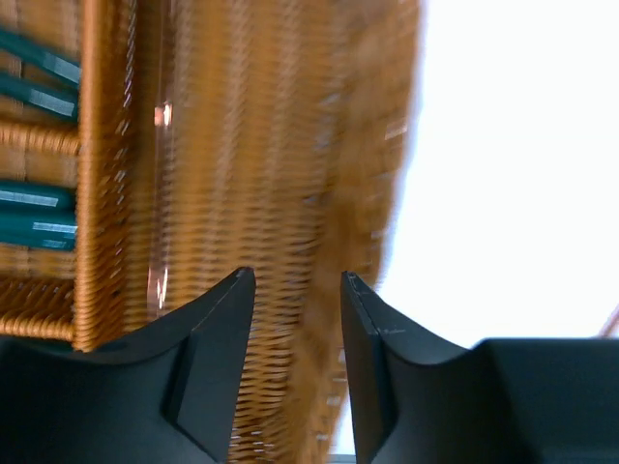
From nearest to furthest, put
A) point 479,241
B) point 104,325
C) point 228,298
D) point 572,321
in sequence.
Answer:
point 228,298 < point 104,325 < point 479,241 < point 572,321

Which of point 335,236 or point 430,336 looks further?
point 335,236

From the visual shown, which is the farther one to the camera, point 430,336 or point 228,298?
point 228,298

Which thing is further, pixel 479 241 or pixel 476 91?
pixel 479 241

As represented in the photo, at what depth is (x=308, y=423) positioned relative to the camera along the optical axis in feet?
0.68

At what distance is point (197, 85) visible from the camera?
19.6 cm

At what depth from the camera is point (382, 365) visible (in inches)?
2.66

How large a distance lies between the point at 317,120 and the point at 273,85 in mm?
30

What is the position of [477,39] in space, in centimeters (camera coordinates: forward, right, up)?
(21.2, 9.5, 11.1)

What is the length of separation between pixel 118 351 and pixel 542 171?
0.26 metres

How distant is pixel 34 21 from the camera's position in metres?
0.18

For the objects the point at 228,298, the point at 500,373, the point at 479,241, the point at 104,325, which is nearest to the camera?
the point at 500,373

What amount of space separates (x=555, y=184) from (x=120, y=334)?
0.928ft

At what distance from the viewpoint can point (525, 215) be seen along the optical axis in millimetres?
248

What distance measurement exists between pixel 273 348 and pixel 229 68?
0.16 metres

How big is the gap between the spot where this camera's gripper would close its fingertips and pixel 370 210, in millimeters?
51

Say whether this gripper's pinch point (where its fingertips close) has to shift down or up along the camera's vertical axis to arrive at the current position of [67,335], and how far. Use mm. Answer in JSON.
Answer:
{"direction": "down", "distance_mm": 29}

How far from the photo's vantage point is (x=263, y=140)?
0.685 feet

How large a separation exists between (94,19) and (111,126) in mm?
42

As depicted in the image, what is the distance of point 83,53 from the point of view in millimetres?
140

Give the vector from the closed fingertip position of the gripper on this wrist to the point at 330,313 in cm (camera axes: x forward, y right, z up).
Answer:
(5.0, 1.7, -2.4)

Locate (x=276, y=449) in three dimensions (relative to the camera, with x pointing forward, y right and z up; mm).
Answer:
(234, -21, -132)

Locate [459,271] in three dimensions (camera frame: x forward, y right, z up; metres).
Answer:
(0.253, 0.100, -0.024)

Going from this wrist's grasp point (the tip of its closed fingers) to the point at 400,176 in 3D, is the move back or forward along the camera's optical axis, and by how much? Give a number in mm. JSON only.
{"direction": "forward", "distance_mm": 21}

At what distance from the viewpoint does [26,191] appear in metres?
0.19

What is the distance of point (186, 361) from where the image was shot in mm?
74

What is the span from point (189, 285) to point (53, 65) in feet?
0.43
